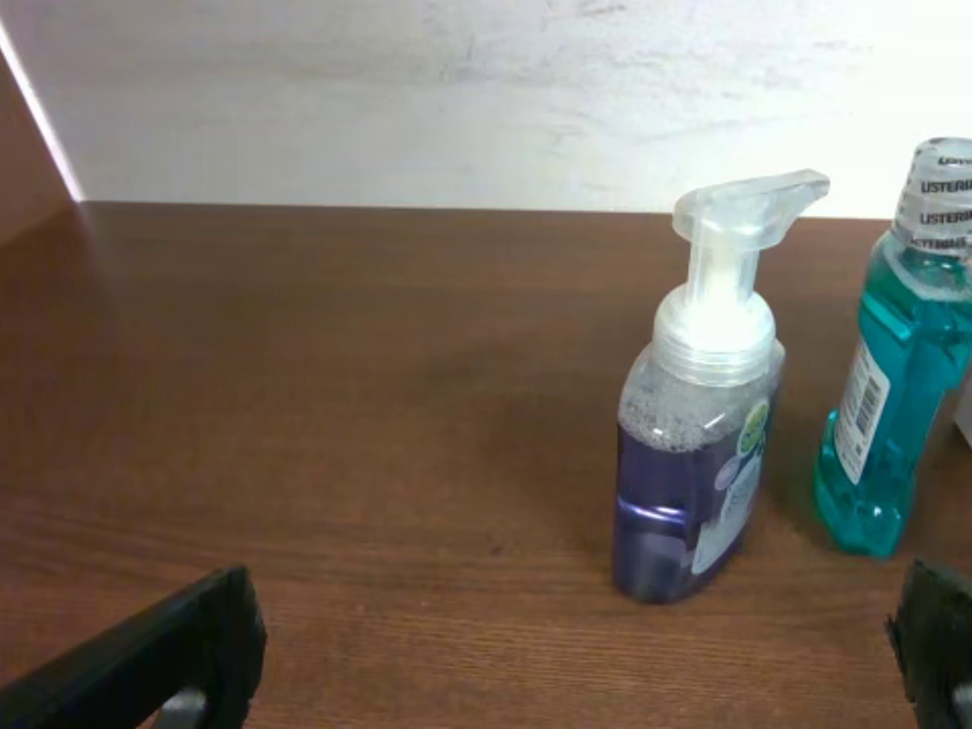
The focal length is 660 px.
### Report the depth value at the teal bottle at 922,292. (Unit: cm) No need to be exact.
23 cm

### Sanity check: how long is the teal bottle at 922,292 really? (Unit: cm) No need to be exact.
17 cm

